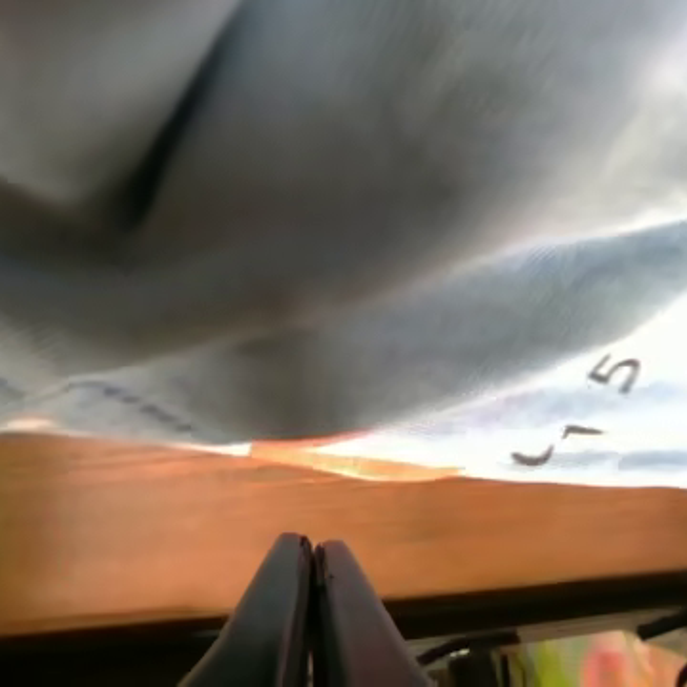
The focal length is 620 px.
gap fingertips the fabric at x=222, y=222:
5.4 cm
